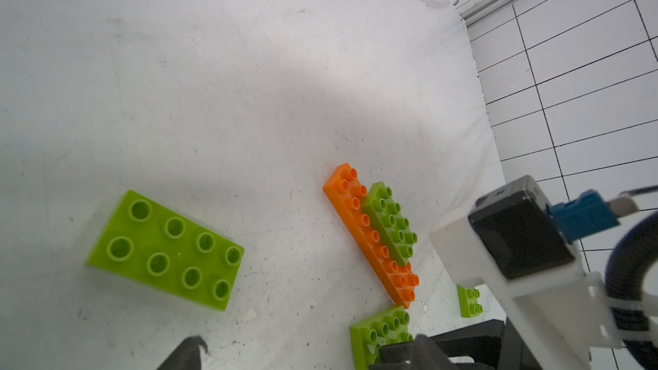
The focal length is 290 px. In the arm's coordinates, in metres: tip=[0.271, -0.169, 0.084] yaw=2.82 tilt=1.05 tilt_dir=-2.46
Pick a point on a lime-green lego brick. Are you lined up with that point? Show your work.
Lime-green lego brick: pixel (156, 248)
Where the gripper would land, going straight down: (195, 329)
Error right in the image ≈ -0.028 m
Error up in the image ≈ 0.032 m
Image right, in the arm's axes = (cos(yaw), sin(yaw)) = (cos(2.82), sin(2.82)) = (-0.949, 0.316)
Image up, in the arm's axes = (-sin(yaw), cos(yaw)) = (-0.316, -0.949)
Move = error right × image right + error up × image up = -0.028 × (-0.949, 0.316) + 0.032 × (-0.316, -0.949) = (0.016, -0.039) m
Goal = tip + move = (0.271, -0.169) + (0.016, -0.039) = (0.287, -0.208) m
Distance to move = √(0.016² + (-0.039)²) = 0.042 m
Lined up (within 0.02 m)? 0.042 ≥ 0.02, so no
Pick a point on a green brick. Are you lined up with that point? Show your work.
Green brick: pixel (380, 208)
Where the gripper would land, going straight down: (195, 329)
Error right in the image ≈ 0.135 m
Error up in the image ≈ 0.076 m
Image right, in the arm's axes = (cos(yaw), sin(yaw)) = (cos(2.82), sin(2.82)) = (-0.949, 0.316)
Image up, in the arm's axes = (-sin(yaw), cos(yaw)) = (-0.316, -0.949)
Move = error right × image right + error up × image up = 0.135 × (-0.949, 0.316) + 0.076 × (-0.316, -0.949) = (-0.152, -0.029) m
Goal = tip + move = (0.271, -0.169) + (-0.152, -0.029) = (0.119, -0.198) m
Distance to move = √((-0.152)² + (-0.029)²) = 0.155 m
Lined up (within 0.02 m)? 0.155 ≥ 0.02, so no
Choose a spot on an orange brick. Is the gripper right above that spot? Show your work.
Orange brick: pixel (345, 191)
Where the gripper would land, going straight down: (195, 329)
Error right in the image ≈ 0.104 m
Error up in the image ≈ 0.083 m
Image right, in the arm's axes = (cos(yaw), sin(yaw)) = (cos(2.82), sin(2.82)) = (-0.949, 0.316)
Image up, in the arm's axes = (-sin(yaw), cos(yaw)) = (-0.316, -0.949)
Move = error right × image right + error up × image up = 0.104 × (-0.949, 0.316) + 0.083 × (-0.316, -0.949) = (-0.125, -0.046) m
Goal = tip + move = (0.271, -0.169) + (-0.125, -0.046) = (0.146, -0.215) m
Distance to move = √((-0.125)² + (-0.046)²) = 0.133 m
Lined up (within 0.02 m)? 0.133 ≥ 0.02, so no
